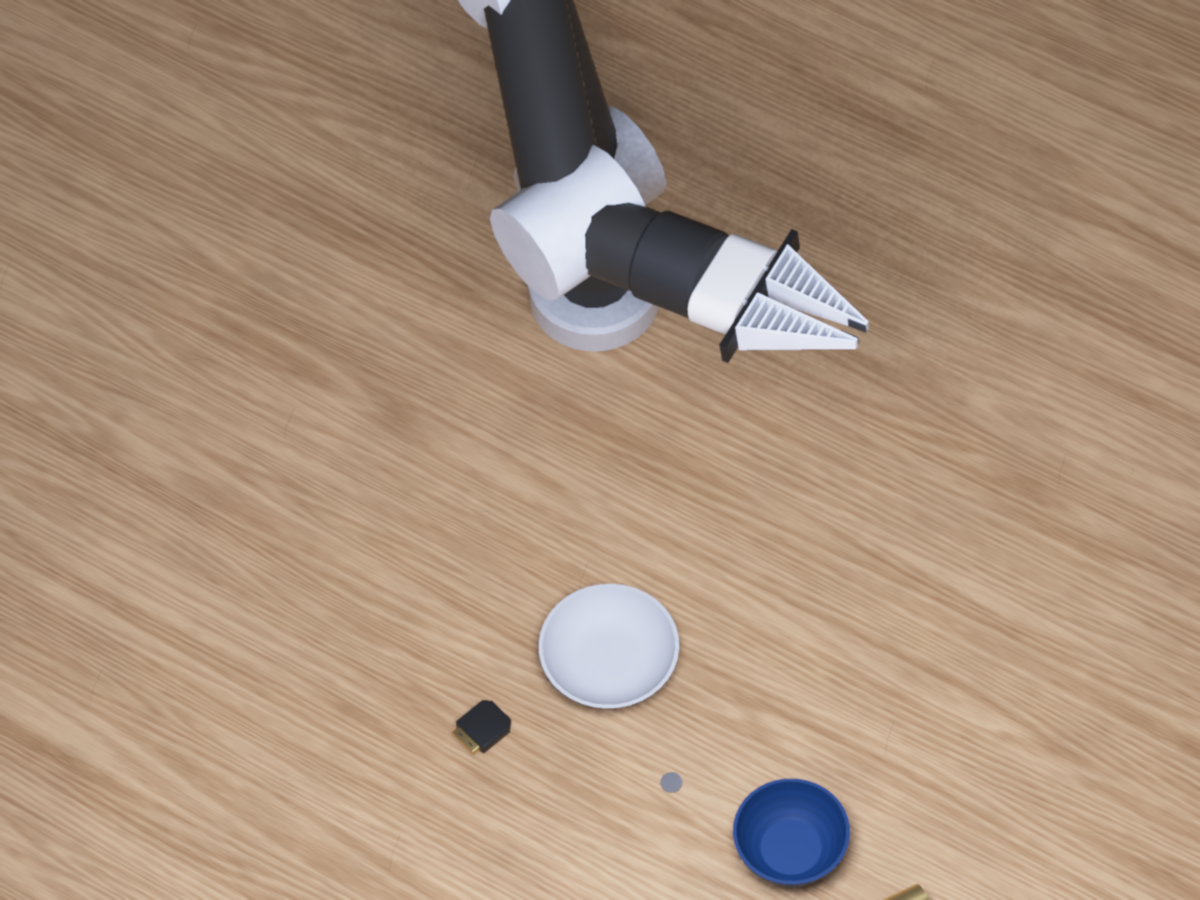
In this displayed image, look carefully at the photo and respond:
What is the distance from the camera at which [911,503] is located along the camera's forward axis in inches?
162.85

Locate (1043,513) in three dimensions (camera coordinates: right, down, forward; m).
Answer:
(0.364, 0.052, 4.129)

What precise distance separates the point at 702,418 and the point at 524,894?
45.6cm

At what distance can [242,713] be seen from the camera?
405.4 cm

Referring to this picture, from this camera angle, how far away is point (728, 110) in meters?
4.335

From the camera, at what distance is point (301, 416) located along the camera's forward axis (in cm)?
419.2

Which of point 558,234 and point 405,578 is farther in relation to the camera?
point 405,578

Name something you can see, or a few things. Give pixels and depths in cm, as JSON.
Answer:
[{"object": "coin", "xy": [671, 782], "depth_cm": 401.2}]

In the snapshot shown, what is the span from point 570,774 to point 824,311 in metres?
0.462

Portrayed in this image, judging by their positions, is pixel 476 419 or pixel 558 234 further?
pixel 476 419

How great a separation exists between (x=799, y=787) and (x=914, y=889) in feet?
0.410

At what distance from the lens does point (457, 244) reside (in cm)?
427.3

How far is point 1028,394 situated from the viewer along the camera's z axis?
4.186 m

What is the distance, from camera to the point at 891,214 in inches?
168.42

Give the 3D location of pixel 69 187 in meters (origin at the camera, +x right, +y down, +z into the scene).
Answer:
(-0.454, -0.225, 4.311)

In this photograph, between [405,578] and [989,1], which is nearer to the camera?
[405,578]

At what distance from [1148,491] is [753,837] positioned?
456mm

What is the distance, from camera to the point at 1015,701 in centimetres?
404.3
